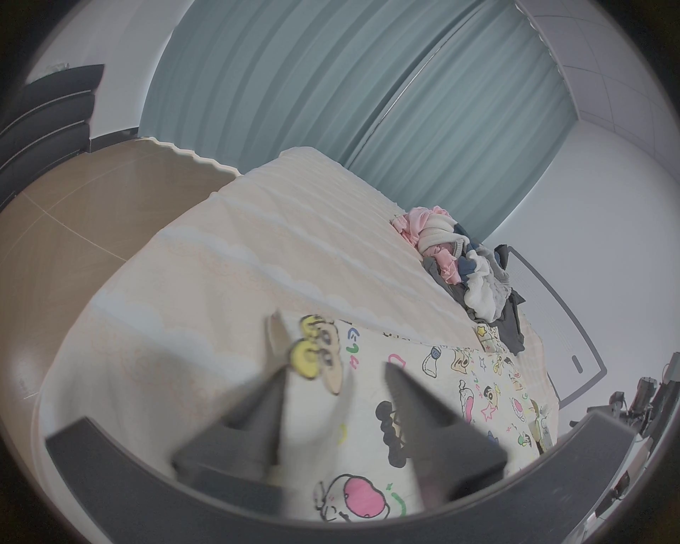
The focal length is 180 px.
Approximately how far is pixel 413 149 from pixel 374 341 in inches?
57.19

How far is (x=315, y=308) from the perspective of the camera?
0.450 ft

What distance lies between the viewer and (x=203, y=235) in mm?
124

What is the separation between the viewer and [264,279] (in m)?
0.128

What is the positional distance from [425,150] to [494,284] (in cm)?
117.8

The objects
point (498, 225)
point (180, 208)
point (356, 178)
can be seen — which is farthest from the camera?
point (498, 225)

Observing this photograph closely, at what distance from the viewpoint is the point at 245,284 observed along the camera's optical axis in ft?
0.379

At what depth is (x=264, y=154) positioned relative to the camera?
1097 mm

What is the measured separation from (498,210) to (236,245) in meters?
2.322

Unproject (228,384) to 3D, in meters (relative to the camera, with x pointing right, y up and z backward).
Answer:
(-0.052, -0.053, -0.070)

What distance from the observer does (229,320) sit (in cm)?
9.3

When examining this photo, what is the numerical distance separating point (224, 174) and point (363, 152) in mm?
986

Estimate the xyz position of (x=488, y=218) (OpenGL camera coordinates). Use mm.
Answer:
(1574, 569, -1567)

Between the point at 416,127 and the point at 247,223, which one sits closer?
the point at 247,223

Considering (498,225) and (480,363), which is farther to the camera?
(498,225)

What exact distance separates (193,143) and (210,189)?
578 millimetres

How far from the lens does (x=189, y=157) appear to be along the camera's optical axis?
0.963 m

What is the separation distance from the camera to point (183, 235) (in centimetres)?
11.4

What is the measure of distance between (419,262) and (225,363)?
412mm

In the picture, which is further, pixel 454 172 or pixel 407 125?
pixel 454 172

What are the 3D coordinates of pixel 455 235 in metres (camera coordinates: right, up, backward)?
(0.296, 0.094, -0.415)

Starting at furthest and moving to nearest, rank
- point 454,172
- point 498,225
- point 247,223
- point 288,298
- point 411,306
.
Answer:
point 498,225 → point 454,172 → point 411,306 → point 247,223 → point 288,298

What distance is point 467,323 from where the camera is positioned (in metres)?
0.324
